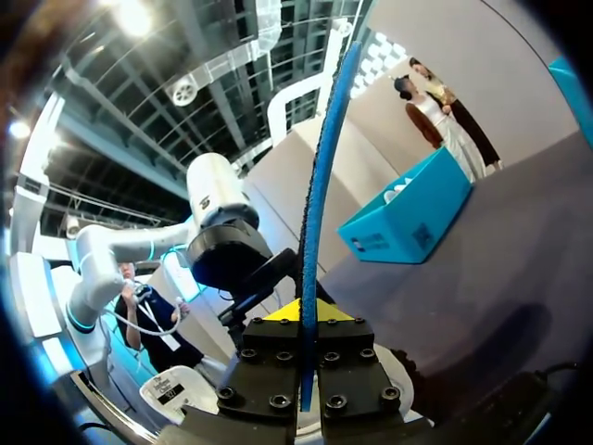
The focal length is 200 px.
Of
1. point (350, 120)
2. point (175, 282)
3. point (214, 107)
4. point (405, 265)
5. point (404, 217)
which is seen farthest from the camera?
point (214, 107)

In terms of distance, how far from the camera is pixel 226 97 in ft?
11.466

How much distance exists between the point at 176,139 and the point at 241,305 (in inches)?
203.11

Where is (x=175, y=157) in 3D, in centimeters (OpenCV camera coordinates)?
(-355.1, -188.6, 404.1)

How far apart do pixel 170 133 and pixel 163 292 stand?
3.621 metres

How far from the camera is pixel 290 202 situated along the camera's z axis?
1913mm

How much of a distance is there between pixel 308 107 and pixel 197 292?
5.804 m

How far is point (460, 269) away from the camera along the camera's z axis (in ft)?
0.750

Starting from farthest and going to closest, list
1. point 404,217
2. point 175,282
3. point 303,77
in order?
point 303,77, point 175,282, point 404,217

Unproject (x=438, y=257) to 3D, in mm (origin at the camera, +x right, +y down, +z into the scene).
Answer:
(246, 55, 310)

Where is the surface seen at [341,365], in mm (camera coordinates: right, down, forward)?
(12, 52, 60)

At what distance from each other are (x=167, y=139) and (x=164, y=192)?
1563 mm

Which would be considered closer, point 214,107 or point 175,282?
point 175,282

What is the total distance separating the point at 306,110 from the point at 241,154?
2.465 m

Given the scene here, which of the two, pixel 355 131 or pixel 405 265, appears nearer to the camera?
pixel 405 265

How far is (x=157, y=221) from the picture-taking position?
4.823 meters

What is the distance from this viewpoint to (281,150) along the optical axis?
1.821 meters

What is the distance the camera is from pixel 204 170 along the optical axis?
0.285m

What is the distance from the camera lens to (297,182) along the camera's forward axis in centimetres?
184.4

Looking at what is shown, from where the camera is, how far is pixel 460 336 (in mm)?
138

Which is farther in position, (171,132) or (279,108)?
(279,108)

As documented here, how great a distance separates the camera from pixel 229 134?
4900mm

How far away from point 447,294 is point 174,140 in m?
5.333
